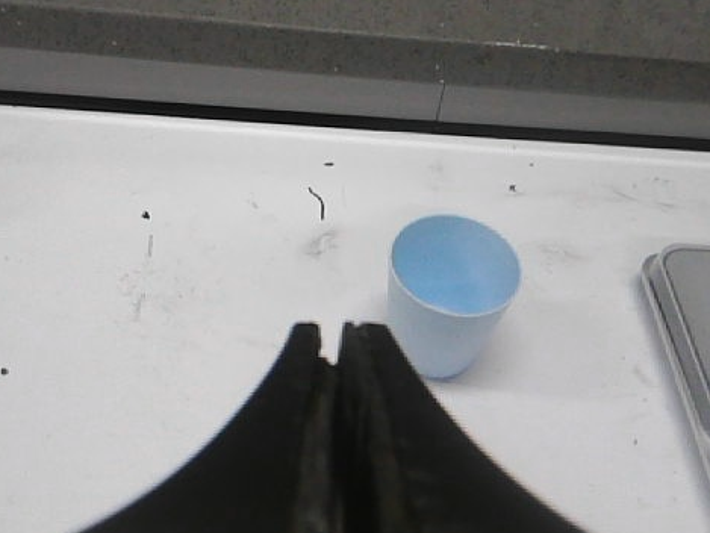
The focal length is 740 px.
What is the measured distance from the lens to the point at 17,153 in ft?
1.83

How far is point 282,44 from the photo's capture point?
21.66 inches

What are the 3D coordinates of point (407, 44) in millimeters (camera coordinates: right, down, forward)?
(40, -167, 548)

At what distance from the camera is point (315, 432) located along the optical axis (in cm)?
9.3

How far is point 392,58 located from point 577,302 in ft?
0.74

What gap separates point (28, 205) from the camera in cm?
52.8

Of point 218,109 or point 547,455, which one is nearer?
point 547,455

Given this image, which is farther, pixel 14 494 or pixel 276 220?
pixel 276 220

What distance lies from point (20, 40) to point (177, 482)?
22.21 inches

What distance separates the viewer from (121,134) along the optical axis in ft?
1.92

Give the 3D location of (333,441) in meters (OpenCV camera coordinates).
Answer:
(-0.003, 0.023, 0.102)

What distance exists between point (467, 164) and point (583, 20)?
14.6 cm

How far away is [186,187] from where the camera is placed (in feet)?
1.82

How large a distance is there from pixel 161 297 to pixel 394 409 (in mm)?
415

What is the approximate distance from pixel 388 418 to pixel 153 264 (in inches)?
17.16

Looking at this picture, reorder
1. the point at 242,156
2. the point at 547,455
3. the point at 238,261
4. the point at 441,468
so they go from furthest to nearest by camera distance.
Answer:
the point at 242,156 → the point at 238,261 → the point at 547,455 → the point at 441,468

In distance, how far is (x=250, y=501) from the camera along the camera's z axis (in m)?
0.07

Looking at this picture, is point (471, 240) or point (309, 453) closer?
point (309, 453)

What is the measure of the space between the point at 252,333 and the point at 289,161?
0.541 feet

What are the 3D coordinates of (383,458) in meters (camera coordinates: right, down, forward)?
(0.003, 0.021, 0.086)

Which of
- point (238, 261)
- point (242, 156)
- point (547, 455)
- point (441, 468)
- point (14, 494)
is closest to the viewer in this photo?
point (441, 468)

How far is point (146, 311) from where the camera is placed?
0.48 meters

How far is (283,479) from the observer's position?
75 millimetres
